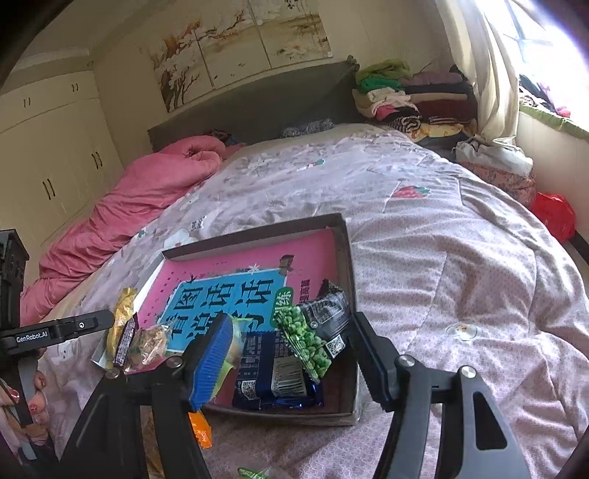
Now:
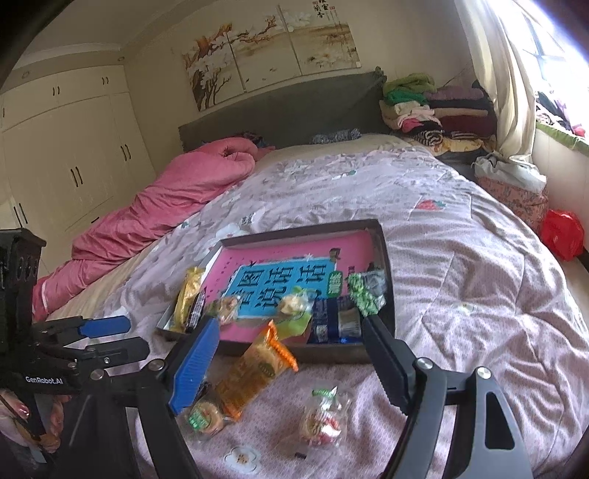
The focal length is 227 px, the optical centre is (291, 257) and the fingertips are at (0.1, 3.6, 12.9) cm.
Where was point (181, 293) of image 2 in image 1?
[114, 320]
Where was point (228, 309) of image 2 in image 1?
[153, 344]
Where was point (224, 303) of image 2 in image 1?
[149, 336]
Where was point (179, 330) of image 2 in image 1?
[108, 366]
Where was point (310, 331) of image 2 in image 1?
[234, 388]
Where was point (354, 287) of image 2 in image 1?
[291, 326]
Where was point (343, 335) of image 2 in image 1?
[280, 395]
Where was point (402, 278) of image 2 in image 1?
[376, 295]
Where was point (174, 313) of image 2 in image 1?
[106, 345]
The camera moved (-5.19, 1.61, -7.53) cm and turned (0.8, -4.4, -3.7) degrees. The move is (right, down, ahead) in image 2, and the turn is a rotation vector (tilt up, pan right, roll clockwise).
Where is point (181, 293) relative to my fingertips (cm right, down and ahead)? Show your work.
In image 1: (114, 320)
Lens distortion: too large to triangulate
Estimated depth ≈ 30.5 cm
Right of the camera ≈ -16.4 cm
Down from the camera ≈ 5.3 cm
Offset = (right, down, depth) - fingertips = (-16.4, 5.3, 30.5) - (0.1, 3.6, 12.9) = (-16.5, 1.7, 17.6) cm
Would closing now pinch that exact spot? no
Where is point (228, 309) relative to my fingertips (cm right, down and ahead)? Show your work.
In image 1: (153, 344)
Lens distortion: too large to triangulate
Estimated depth ≈ 26.6 cm
Right of the camera ≈ -7.8 cm
Down from the camera ≈ 6.4 cm
Offset = (right, down, depth) - fingertips = (-7.8, 6.4, 26.6) - (0.1, 3.6, 12.9) = (-7.9, 2.8, 13.7) cm
Would closing now pinch that exact spot? no
